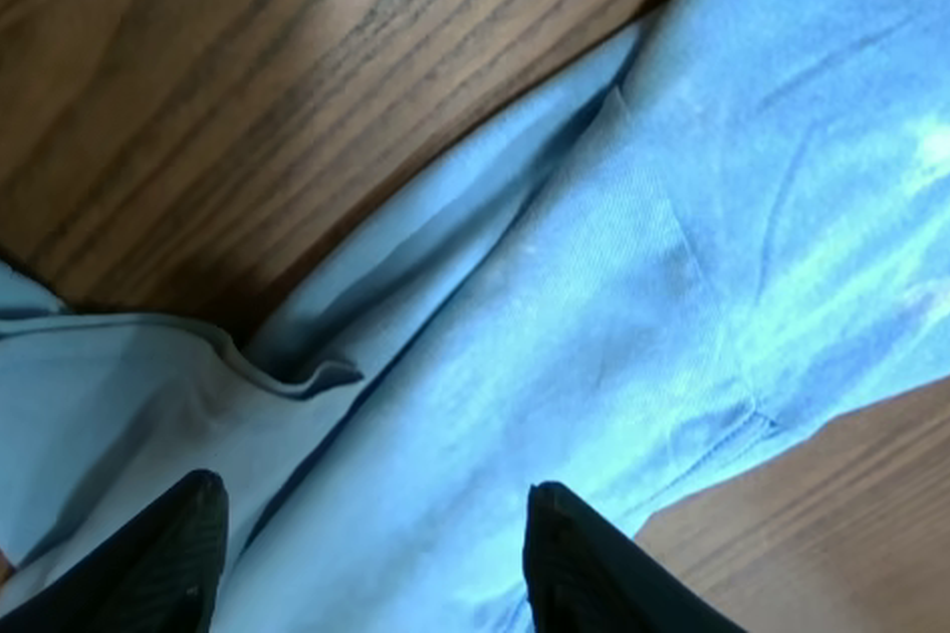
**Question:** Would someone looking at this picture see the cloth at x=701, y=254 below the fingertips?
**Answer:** No.

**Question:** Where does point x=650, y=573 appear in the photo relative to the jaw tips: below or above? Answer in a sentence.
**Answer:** In the photo, point x=650, y=573 is below the jaw tips.

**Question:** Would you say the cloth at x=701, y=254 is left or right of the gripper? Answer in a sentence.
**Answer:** Relative to the end effector, the cloth at x=701, y=254 falls on the right.

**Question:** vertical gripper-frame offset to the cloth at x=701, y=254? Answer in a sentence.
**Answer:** Viewed through the wrist-mounted camera, the cloth at x=701, y=254 is displaced vertically from the gripper's boresight by 4 millimetres up.

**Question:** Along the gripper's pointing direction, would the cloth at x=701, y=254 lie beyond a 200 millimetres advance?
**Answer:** no

